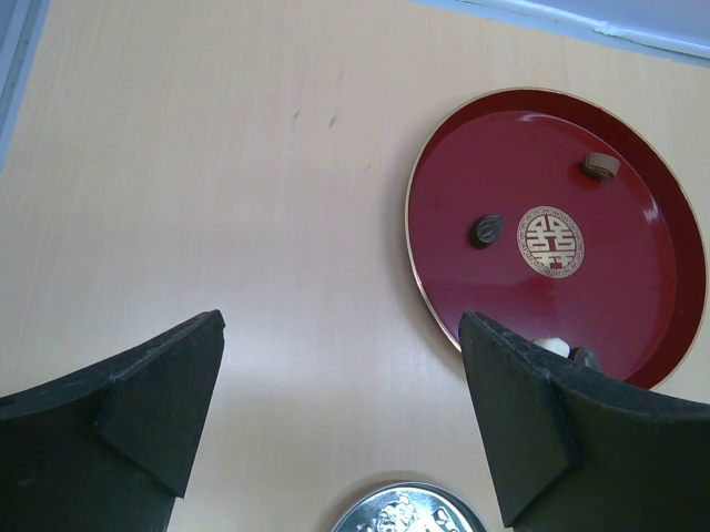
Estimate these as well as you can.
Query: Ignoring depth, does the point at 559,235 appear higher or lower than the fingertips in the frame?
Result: higher
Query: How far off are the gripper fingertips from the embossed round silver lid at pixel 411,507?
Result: 24.0 cm
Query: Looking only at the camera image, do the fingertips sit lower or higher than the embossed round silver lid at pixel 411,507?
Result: higher
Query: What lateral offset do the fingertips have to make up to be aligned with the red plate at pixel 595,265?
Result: right: 23.1 cm
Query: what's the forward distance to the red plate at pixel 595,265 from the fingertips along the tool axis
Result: 18.0 cm
